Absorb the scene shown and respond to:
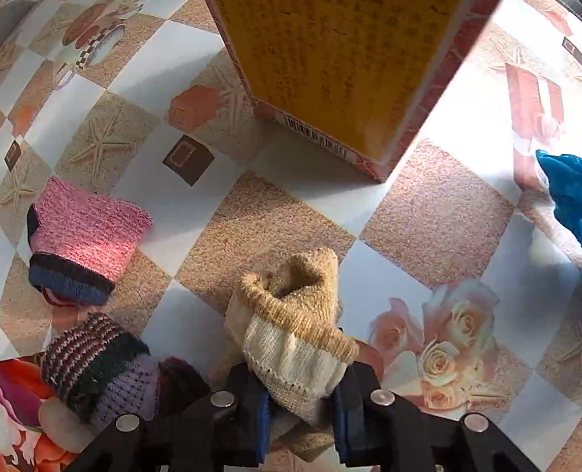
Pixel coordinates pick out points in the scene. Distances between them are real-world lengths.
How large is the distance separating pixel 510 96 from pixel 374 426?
194 mm

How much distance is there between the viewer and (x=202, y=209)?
150mm

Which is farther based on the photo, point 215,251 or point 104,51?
point 104,51

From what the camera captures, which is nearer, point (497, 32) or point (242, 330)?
point (242, 330)

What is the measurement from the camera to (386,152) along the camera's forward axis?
4.36 inches

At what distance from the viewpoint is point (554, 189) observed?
4.23 inches

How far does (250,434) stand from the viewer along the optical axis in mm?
68

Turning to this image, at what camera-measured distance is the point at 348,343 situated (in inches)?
3.34

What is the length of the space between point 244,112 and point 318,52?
0.087m

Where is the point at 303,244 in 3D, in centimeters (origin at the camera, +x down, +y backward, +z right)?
(0.4, -14.3, 0.6)

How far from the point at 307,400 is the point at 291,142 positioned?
11.7 cm

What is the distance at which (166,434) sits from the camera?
0.216 ft

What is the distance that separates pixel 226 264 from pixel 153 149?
7.8cm

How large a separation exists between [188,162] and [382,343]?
13.1 centimetres

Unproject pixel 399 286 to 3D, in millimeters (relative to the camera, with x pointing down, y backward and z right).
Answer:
(23, -137, 50)

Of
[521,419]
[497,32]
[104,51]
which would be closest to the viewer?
[521,419]

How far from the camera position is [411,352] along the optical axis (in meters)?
0.132

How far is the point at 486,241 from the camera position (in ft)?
0.443

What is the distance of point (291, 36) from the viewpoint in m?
0.074

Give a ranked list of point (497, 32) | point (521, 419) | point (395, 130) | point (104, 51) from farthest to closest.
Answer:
point (104, 51) → point (497, 32) → point (521, 419) → point (395, 130)

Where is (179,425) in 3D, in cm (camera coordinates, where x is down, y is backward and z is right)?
(4.7, -6.4, -2.8)

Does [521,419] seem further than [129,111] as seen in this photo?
No

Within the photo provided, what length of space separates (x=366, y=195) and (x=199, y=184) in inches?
3.23
